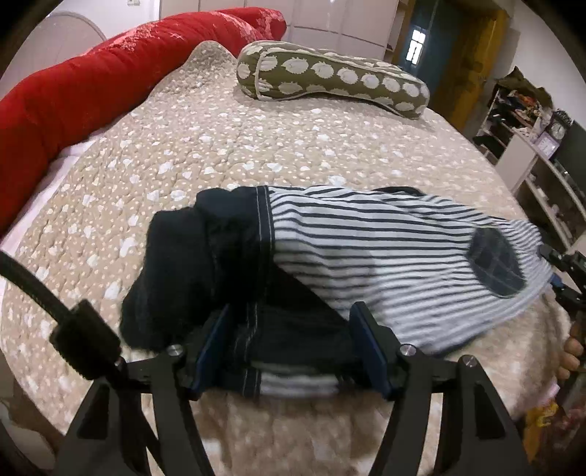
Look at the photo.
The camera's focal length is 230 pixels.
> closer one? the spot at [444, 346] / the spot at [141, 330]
the spot at [141, 330]
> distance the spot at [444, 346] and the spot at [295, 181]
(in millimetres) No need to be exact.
178 mm
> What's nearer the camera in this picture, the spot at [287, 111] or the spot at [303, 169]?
the spot at [303, 169]
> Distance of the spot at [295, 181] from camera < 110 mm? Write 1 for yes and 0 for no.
0
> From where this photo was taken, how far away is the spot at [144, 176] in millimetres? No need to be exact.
181 mm
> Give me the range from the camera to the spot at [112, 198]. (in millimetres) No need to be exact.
161 mm
